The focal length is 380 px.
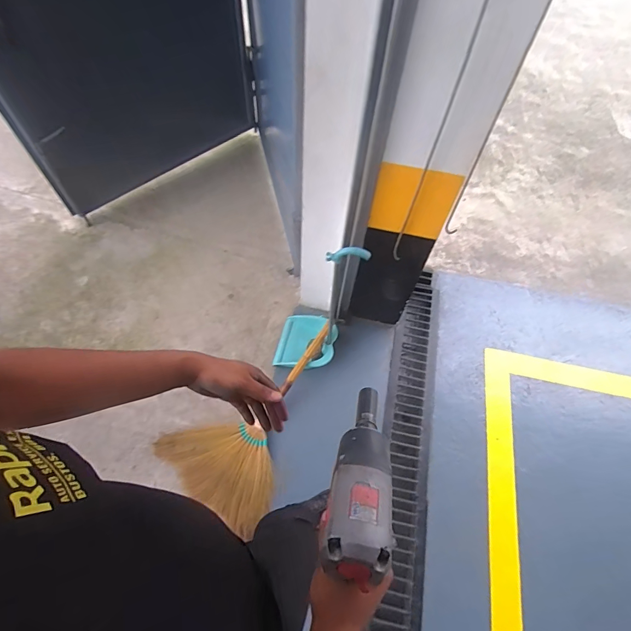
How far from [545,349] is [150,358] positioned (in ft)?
5.871

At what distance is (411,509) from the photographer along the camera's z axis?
1390 millimetres

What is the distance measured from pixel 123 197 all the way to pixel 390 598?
91.91 inches

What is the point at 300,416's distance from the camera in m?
1.545

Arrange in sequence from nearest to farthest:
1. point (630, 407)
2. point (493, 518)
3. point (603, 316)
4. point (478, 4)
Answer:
point (478, 4) → point (493, 518) → point (630, 407) → point (603, 316)

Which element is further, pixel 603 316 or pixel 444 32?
pixel 603 316

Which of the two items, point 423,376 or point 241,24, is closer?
point 423,376

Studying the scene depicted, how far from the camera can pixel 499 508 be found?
1397 millimetres

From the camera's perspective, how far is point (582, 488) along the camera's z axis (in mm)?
1407

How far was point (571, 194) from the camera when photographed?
2.308m

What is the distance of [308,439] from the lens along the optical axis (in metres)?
1.490

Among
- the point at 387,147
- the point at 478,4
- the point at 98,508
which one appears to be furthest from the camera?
the point at 387,147

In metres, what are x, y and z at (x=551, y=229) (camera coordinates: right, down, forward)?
(1.349, -0.487, 2.151)

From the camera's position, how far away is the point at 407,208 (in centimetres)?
117.5

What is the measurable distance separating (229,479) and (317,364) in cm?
55.0

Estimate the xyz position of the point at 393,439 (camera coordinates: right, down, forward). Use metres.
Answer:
(0.322, 0.512, 1.535)

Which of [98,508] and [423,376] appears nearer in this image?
[98,508]

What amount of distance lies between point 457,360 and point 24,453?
168.4 cm

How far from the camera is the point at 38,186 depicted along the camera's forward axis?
225.2cm

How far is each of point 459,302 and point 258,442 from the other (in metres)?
1.163

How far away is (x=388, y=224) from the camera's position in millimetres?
1244

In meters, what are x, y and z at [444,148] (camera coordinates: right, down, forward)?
(0.331, -0.428, 0.976)

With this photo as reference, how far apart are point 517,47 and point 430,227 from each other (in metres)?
0.519
